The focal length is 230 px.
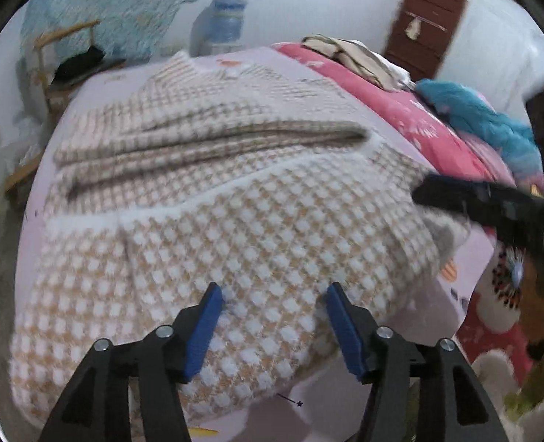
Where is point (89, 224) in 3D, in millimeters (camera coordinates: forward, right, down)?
(119, -127, 0)

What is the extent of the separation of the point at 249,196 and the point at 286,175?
0.107ft

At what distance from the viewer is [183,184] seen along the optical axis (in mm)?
177

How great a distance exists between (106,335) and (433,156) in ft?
1.658

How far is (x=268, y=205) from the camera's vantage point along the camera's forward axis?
0.462ft

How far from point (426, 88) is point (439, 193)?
0.978 meters

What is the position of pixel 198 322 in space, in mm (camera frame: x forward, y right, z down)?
(80, -29, 40)

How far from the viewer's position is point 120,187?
0.541 ft

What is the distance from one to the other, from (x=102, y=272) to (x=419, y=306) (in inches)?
9.44

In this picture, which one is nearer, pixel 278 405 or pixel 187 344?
pixel 187 344

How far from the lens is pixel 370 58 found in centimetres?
52.5

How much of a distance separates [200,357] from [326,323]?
0.063 metres

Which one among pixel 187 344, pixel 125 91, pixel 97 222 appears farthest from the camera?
pixel 125 91

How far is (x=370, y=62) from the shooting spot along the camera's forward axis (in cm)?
52.1

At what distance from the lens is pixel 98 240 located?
0.378 ft

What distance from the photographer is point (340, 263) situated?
11.9 centimetres

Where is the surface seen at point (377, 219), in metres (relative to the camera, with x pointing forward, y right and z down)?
(0.134, 0.067, -0.001)

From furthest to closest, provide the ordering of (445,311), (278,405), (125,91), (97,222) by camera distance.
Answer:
(125,91), (445,311), (97,222), (278,405)

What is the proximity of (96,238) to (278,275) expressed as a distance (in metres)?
0.120

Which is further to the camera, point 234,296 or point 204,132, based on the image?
point 204,132

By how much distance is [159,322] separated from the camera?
9.8 cm

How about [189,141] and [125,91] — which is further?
[125,91]

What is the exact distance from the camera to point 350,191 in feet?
0.482
